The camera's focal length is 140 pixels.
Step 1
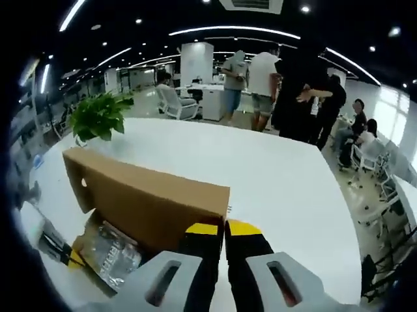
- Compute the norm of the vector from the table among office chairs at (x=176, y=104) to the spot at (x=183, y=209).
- ~2.188 m.
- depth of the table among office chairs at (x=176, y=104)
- ~1.995 m.
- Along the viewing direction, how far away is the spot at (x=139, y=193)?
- ~0.119 m.
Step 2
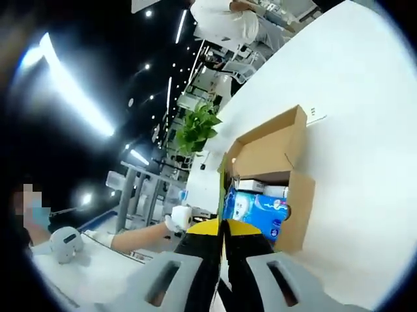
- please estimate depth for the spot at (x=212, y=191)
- ~0.829 m.
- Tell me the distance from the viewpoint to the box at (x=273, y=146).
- ~0.331 m.
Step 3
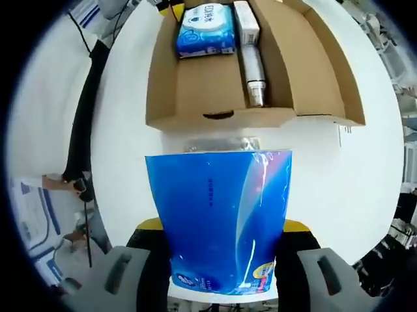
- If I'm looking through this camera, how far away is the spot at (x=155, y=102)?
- ~0.136 m.
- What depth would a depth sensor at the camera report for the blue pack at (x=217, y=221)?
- ~0.067 m.
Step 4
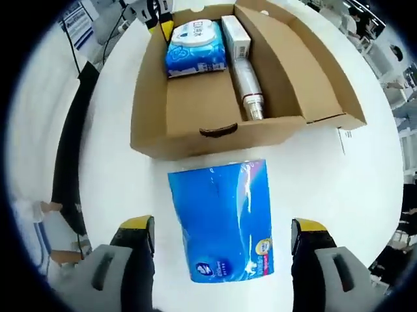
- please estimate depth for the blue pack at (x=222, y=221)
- ~0.107 m.
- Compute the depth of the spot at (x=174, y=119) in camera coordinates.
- ~0.191 m.
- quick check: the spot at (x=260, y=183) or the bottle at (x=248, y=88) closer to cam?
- The spot at (x=260, y=183).
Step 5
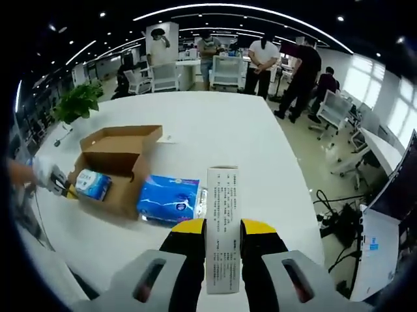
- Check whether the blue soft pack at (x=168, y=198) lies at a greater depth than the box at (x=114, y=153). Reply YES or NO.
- NO.
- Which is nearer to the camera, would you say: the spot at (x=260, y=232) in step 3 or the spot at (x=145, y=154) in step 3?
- The spot at (x=260, y=232) in step 3.
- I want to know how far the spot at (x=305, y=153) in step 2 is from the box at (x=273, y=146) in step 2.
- ~0.088 m.
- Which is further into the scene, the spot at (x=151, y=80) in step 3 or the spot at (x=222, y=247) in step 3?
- The spot at (x=151, y=80) in step 3.
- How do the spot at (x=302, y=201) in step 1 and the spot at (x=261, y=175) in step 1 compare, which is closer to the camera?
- The spot at (x=302, y=201) in step 1.
